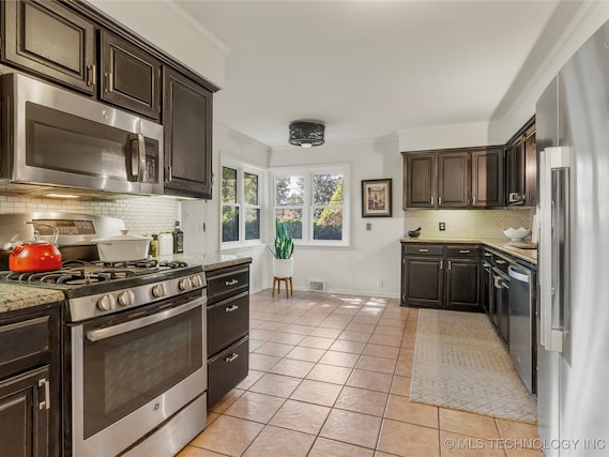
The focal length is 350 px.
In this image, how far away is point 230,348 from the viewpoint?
2377mm

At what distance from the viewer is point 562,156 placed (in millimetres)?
1409

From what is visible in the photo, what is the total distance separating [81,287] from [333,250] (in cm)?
481

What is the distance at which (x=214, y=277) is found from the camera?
2196mm

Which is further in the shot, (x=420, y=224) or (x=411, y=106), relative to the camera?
(x=420, y=224)

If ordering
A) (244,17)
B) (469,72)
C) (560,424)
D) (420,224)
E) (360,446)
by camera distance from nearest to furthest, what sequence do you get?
1. (560,424)
2. (360,446)
3. (244,17)
4. (469,72)
5. (420,224)

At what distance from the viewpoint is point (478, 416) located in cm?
219

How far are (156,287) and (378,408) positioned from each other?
5.21ft

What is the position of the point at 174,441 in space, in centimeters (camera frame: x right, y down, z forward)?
(-66, 109, 180)

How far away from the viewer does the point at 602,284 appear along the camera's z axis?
1157mm

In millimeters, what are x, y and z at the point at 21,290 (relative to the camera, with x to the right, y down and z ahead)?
(-1031, 226, 1267)

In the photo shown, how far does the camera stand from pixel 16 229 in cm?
175

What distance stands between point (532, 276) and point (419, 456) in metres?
1.35

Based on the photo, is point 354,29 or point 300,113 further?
point 300,113

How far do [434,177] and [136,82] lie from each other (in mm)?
4124

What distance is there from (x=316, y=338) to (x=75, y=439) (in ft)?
8.27

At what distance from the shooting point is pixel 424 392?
8.17 ft

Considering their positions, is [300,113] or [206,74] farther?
[300,113]

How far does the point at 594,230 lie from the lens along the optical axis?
1.20 metres

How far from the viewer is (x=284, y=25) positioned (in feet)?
7.90

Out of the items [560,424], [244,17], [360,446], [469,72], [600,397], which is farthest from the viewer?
[469,72]

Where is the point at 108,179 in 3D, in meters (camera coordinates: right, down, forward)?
(-1.03, -0.26, 1.83)

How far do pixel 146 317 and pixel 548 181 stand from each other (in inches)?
72.4
